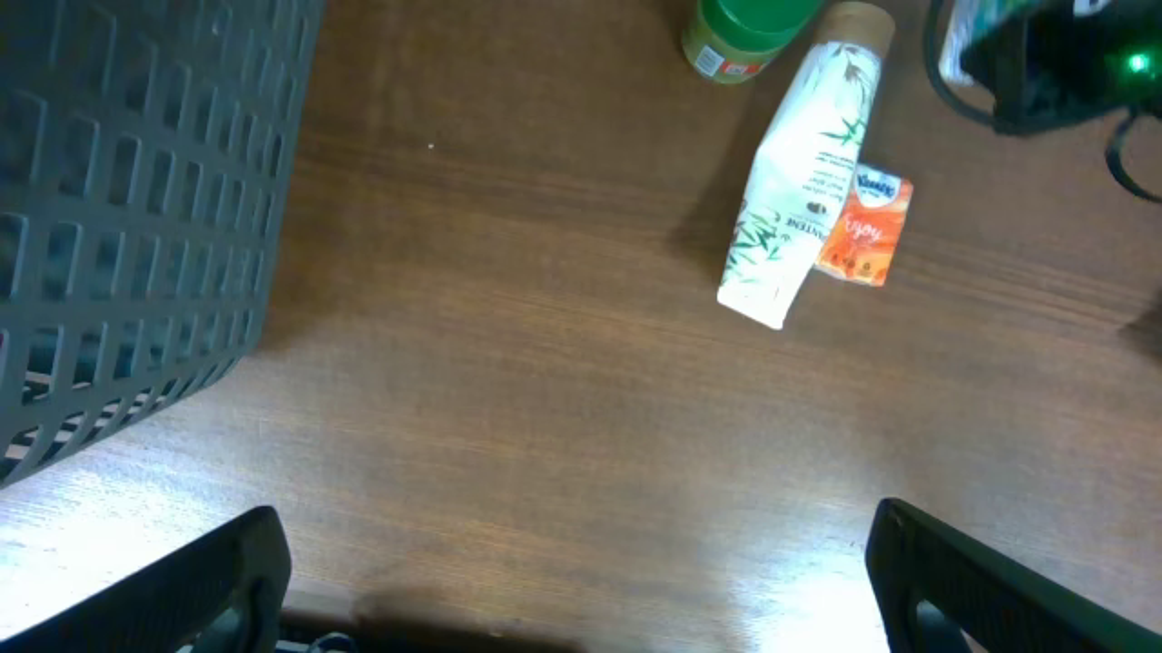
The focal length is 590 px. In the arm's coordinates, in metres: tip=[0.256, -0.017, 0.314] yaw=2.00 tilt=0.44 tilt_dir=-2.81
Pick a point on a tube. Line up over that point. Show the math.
Tube: at (808, 151)
Spot straight below the gripper: (561, 365)
Error right in the picture ≈ 0.161 m
Error up in the picture ≈ 0.145 m
Picture right, in the arm's axes = (cos(yaw), sin(yaw)) = (cos(2.00), sin(2.00)) = (-0.416, 0.909)
Picture up, in the arm's axes = (-sin(yaw), cos(yaw)) = (-0.909, -0.416)
Move = error right · picture right + error up · picture up = 0.161 · (-0.416, 0.909) + 0.145 · (-0.909, -0.416) = (-0.199, 0.086) m
Goal = tip + move = (0.256, -0.017) + (-0.199, 0.086) = (0.057, 0.069) m
Distance to move = √((-0.199)² + 0.086²) = 0.217 m
Lined up to begin with (within 0.02 m)? 0.217 ≥ 0.02, so no
